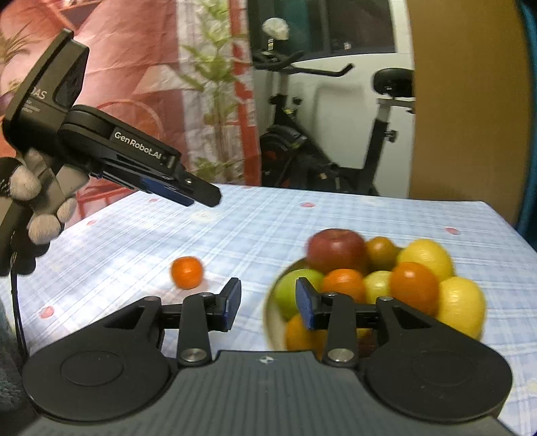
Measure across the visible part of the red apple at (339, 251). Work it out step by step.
Real span ≈ 5.7 cm
Opposite edges: (306, 250), (367, 253)
Apparent span = √((367 - 306)² + (253 - 250)²) = 61 px
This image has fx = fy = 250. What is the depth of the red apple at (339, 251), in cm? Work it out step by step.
Distance from the camera = focal length × real span / apparent span = 250 × 5.7 / 61 = 23.4 cm
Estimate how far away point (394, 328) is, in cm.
6.4
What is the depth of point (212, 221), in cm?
42.4
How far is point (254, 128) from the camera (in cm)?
126.6
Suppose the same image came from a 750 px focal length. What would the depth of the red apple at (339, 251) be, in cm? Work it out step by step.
Distance from the camera = focal length × real span / apparent span = 750 × 5.7 / 61 = 70.1 cm
